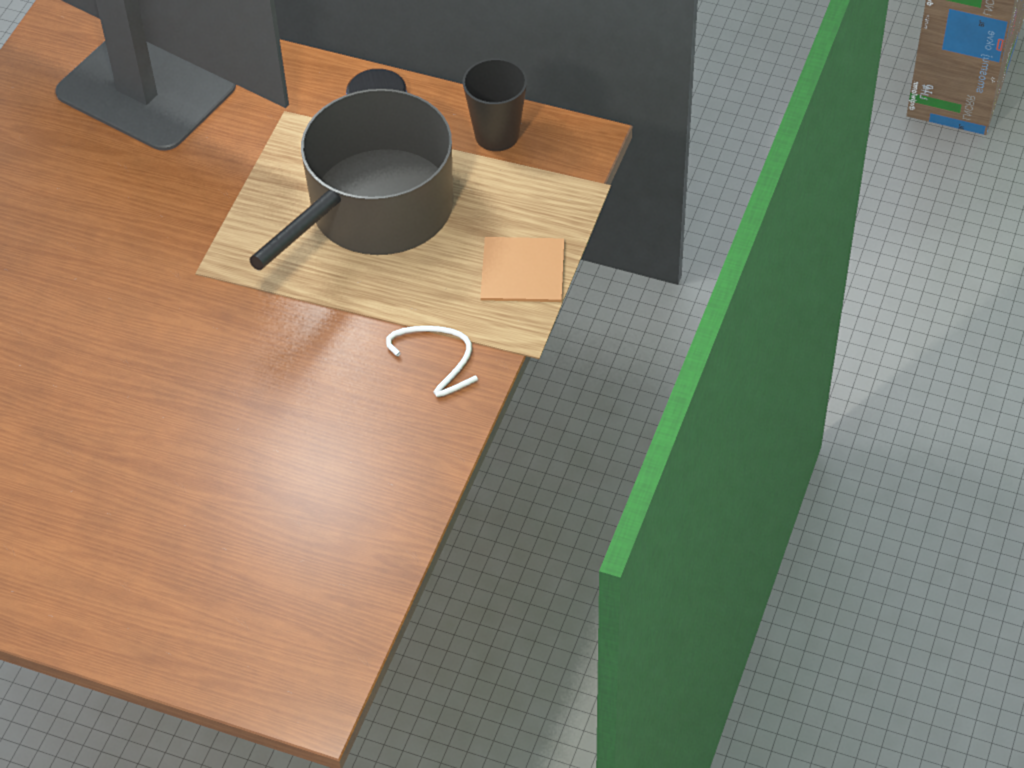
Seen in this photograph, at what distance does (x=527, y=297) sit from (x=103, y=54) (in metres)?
0.769

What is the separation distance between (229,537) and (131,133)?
0.701 m

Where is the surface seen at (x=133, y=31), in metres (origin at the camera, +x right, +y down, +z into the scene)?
(-0.517, -0.482, 2.991)

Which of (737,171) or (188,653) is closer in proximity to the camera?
(188,653)

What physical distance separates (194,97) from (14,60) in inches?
11.28

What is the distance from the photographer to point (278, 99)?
9.645 feet

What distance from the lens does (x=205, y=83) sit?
312.1 cm

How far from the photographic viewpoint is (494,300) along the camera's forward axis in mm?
2871

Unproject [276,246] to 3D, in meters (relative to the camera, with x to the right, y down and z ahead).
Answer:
(-0.296, -0.173, 2.756)

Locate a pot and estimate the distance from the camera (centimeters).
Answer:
[373, 163], 302.2 centimeters

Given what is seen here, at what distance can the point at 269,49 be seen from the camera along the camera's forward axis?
2.869m

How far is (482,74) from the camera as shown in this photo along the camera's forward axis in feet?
9.881

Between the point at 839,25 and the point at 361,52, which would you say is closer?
the point at 839,25

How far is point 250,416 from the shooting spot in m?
2.769

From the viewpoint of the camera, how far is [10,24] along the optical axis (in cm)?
414.0

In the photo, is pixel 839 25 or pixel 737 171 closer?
pixel 839 25

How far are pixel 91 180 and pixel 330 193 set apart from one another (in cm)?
39.4

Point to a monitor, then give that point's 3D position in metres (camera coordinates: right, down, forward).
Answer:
(166, 81), at (-0.493, -0.432, 3.125)

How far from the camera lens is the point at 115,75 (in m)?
3.089
